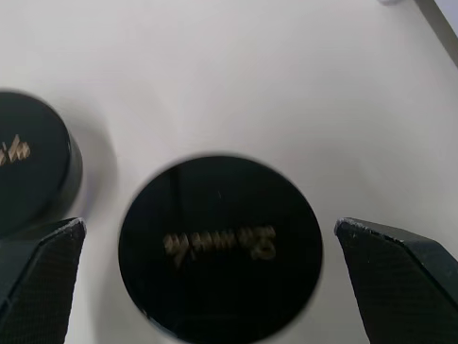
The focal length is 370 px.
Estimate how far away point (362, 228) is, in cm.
8.5
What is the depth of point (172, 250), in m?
0.088
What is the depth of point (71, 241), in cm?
8.6
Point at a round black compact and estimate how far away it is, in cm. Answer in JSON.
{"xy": [220, 240], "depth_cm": 8.8}
